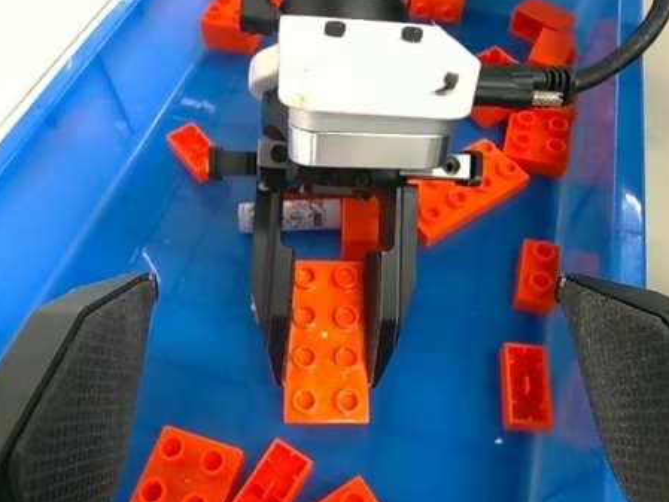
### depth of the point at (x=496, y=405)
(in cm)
The depth is 21.7 cm.

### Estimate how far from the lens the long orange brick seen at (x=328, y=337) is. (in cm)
21.5 cm or so.

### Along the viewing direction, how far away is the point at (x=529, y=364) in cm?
Maybe 21.5 cm.

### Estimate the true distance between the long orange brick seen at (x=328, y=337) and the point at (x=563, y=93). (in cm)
It's about 11.3 cm.

